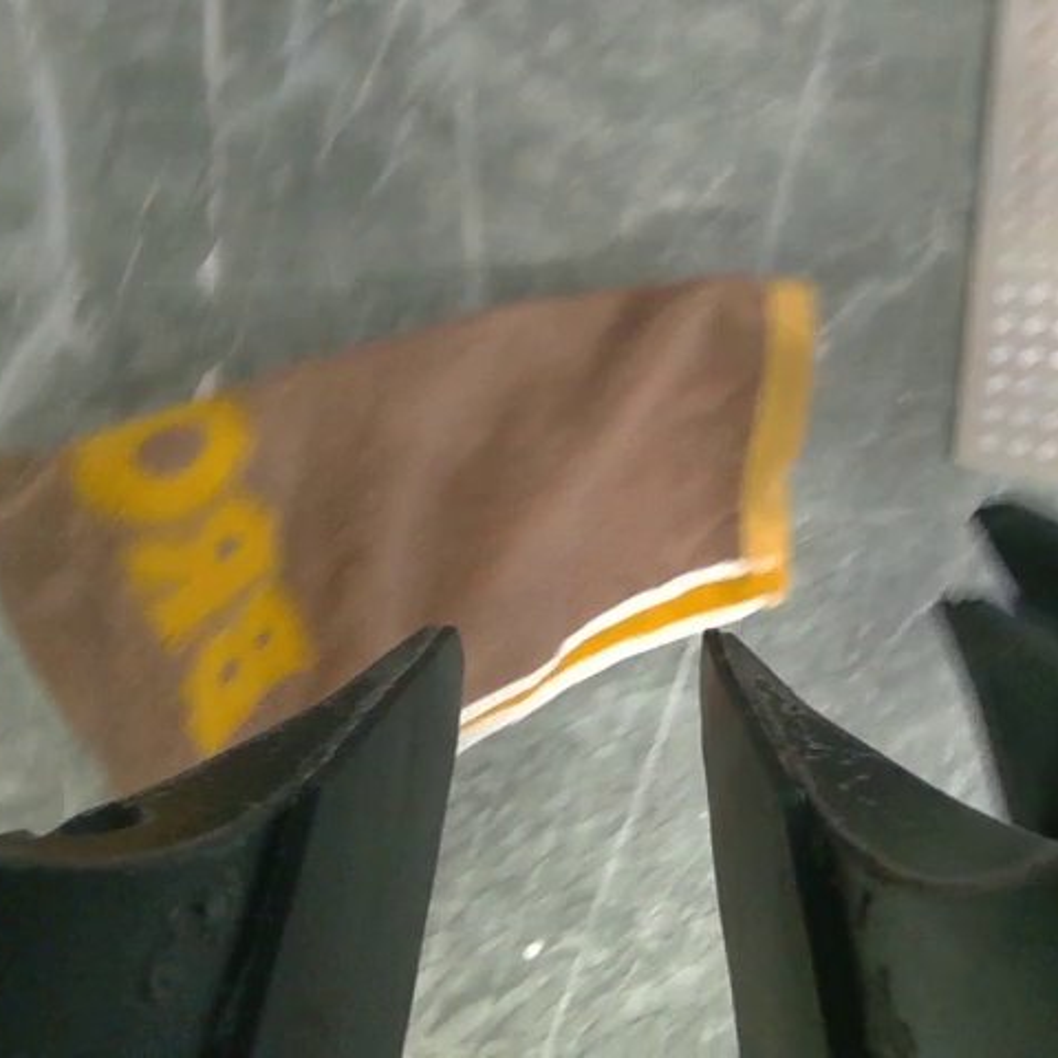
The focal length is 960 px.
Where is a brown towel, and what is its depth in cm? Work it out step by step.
Position in the image: (505, 474)
Edges: (28, 652), (802, 438)
Span in the image = sqrt((802 - 28)**2 + (652 - 438)**2) = 803 px
True span ~ 23.8 cm
Distance = focal length * true span / span in the image = 960 * 23.8 / 803 = 28.5 cm
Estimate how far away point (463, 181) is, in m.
0.27
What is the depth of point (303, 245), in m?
0.24
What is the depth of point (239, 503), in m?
0.21
